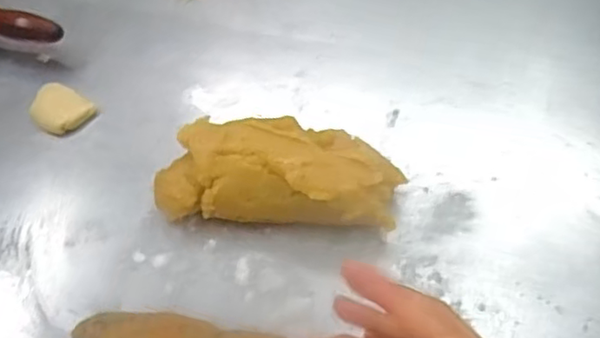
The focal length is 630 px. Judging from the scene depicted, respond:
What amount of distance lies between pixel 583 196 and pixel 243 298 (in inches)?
10.87

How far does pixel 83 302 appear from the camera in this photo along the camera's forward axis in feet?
1.494

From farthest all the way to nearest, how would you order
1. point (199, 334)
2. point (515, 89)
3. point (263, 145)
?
point (515, 89) > point (263, 145) > point (199, 334)

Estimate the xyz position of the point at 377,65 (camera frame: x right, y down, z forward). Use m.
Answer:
(0.069, -0.092, 0.566)

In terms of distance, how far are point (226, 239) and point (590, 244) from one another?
0.275 metres

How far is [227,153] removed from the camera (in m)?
0.461

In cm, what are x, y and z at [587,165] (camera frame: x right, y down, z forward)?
(22.9, -0.3, 51.3)

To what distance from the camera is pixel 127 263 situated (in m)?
0.472

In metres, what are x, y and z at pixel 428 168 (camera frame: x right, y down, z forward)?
(0.105, -0.001, 0.518)

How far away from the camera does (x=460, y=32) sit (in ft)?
1.917

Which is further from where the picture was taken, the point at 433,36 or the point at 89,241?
the point at 433,36

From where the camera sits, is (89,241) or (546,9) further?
(546,9)

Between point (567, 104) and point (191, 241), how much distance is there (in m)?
0.337

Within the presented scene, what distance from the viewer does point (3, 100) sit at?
55.0 centimetres

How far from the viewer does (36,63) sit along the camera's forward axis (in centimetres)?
57.8

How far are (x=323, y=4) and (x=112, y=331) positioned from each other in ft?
1.165

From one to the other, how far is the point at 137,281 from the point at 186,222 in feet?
0.189

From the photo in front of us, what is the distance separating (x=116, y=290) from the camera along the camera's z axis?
461mm

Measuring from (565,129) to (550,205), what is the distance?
7.4cm

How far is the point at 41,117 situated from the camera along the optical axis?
52.7 cm

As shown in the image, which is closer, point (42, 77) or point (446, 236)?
point (446, 236)

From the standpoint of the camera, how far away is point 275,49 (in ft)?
1.897

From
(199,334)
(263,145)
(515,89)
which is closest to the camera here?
(199,334)
